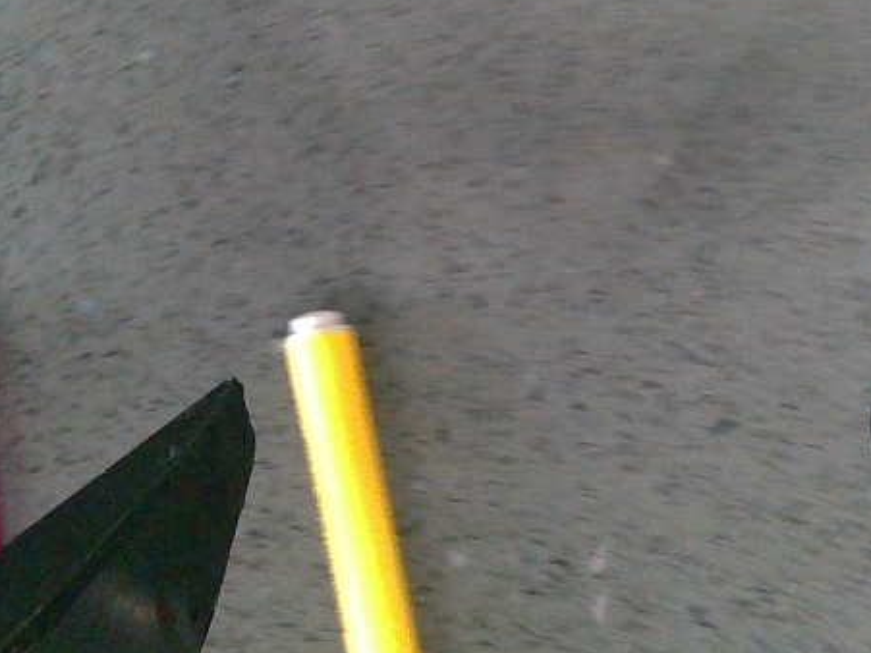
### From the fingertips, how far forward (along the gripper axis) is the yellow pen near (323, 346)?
7.3 centimetres

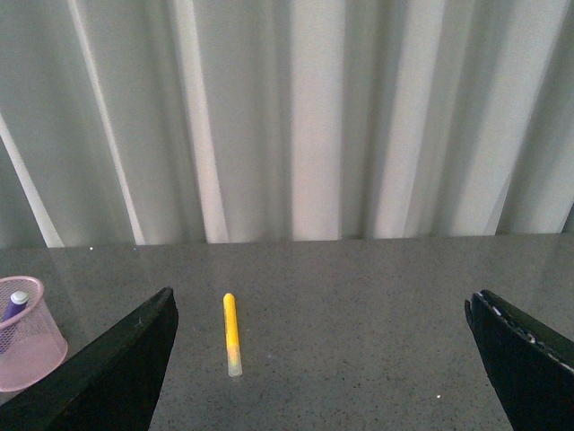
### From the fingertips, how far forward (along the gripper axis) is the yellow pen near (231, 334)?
24.6 centimetres

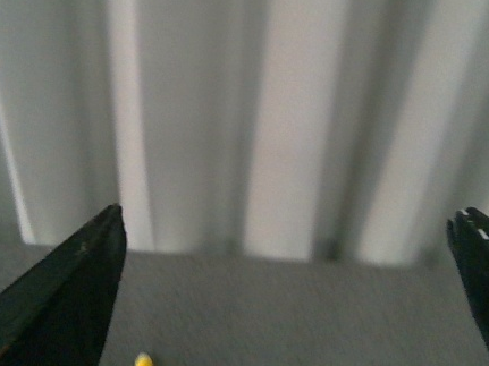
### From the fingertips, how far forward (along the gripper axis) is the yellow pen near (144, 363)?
19.8 centimetres

